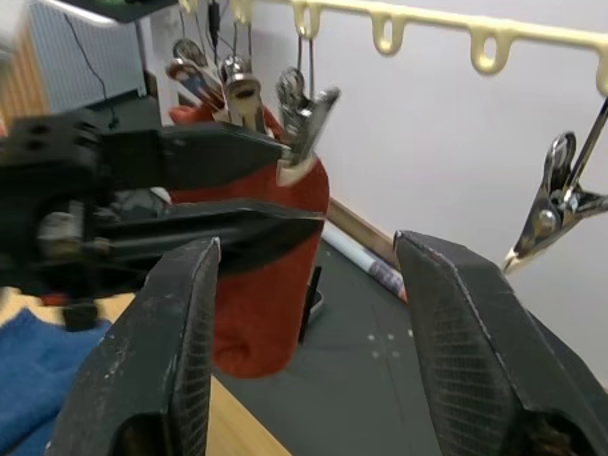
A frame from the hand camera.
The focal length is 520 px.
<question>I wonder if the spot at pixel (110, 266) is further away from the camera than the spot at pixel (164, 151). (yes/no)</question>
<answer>no</answer>
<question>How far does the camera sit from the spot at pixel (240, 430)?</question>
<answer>approximately 0.348 metres</answer>
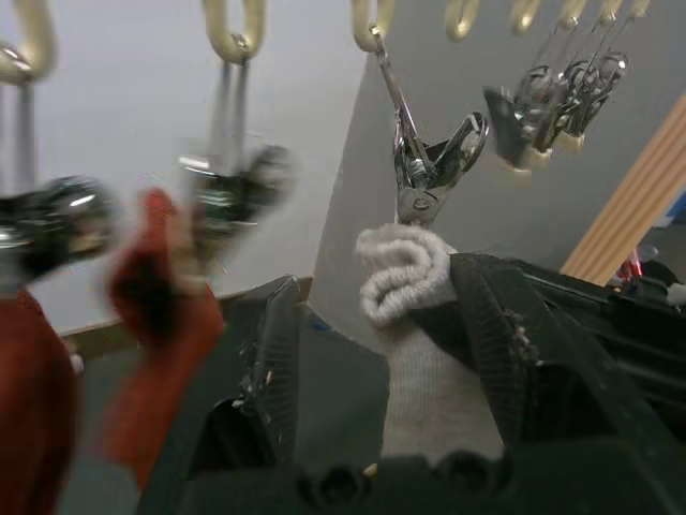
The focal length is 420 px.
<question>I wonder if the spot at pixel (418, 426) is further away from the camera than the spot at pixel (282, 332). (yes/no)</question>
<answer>yes</answer>
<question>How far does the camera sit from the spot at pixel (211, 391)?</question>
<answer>approximately 0.068 metres</answer>
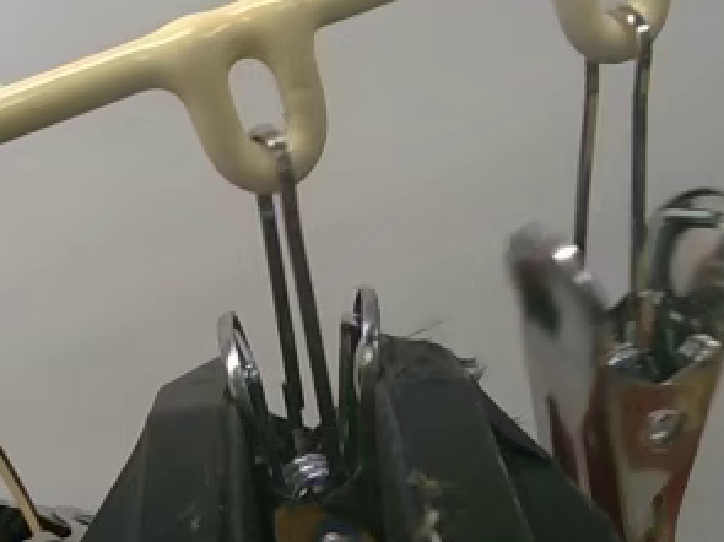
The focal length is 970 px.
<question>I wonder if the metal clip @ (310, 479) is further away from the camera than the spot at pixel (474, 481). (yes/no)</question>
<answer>yes</answer>
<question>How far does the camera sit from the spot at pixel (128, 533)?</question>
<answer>approximately 0.072 metres</answer>
